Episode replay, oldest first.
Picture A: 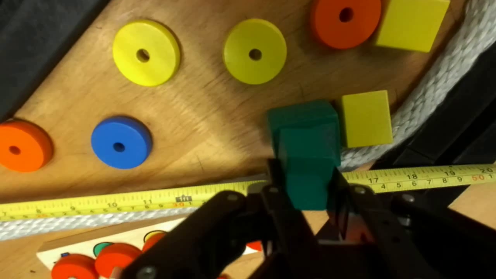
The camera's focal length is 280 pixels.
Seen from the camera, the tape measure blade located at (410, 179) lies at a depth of 18.7 cm.
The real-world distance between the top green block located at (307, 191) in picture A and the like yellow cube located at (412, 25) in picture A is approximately 10.8 cm.
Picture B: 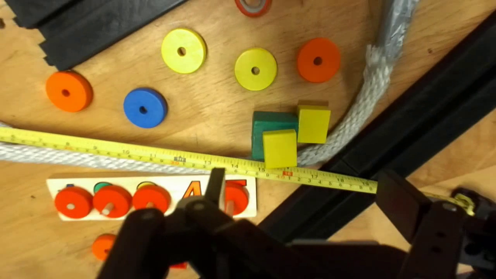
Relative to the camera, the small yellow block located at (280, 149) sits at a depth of 24.1 cm.
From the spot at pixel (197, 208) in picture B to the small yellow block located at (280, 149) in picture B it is 13.9 cm.
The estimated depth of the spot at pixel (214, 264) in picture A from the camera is 10.8 cm.
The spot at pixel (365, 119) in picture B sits 25.7 cm from the camera.
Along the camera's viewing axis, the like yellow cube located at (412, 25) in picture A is 15.6 cm out.
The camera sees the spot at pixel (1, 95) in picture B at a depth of 26.6 cm.
